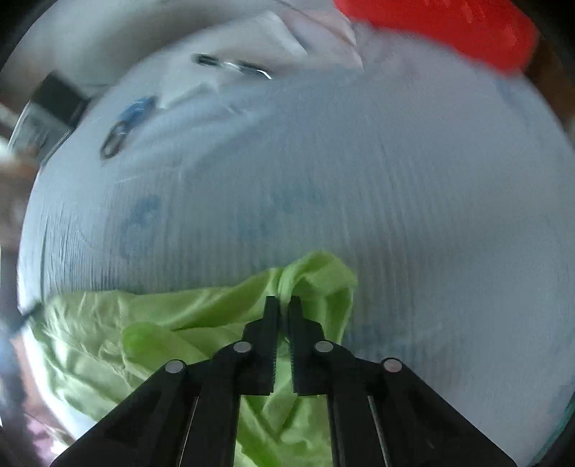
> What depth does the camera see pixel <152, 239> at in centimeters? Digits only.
19.8
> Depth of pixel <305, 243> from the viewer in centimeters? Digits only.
16.8
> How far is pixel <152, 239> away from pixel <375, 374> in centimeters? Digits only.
21.9
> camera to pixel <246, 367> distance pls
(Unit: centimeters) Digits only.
7.0
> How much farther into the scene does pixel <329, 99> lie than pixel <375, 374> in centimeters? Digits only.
12.9
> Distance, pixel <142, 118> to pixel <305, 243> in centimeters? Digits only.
30.4
